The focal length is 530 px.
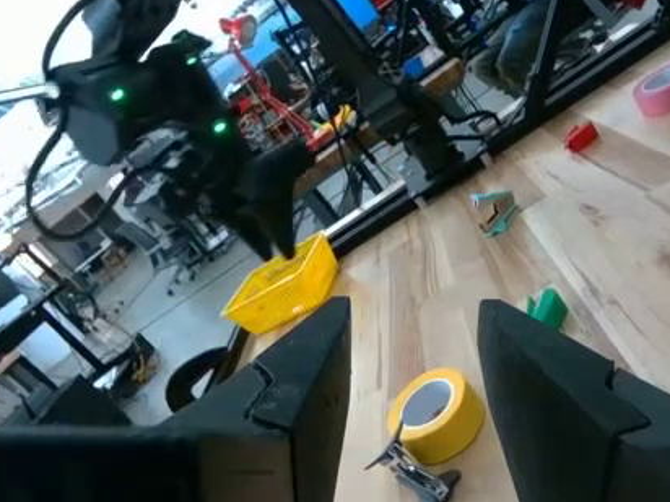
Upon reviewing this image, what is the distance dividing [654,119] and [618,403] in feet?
1.788

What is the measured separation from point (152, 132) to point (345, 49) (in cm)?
32.5

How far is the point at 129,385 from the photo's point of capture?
3.891m

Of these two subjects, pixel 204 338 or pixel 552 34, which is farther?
pixel 204 338

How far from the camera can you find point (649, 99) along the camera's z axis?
501 mm

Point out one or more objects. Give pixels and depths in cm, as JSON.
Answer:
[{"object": "yellow tape roll", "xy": [435, 411], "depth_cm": 34.4}, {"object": "dark stapler remover", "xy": [417, 476], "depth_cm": 32.5}]

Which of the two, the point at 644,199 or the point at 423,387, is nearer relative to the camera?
the point at 423,387

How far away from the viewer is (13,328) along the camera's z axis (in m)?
3.679

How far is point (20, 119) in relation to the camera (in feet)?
13.742

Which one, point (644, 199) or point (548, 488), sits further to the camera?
point (644, 199)

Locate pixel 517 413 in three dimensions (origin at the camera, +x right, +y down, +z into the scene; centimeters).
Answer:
(3.0, 2.7, 8.6)

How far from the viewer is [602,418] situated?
0.196ft

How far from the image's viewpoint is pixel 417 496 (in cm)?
33.0

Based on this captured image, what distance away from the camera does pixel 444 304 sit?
49.1 cm

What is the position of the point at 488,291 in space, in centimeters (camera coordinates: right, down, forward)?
(13.6, 3.6, 45.7)

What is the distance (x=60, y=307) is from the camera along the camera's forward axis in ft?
12.817

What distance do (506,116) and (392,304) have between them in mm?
355

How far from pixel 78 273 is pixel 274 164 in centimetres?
428.9
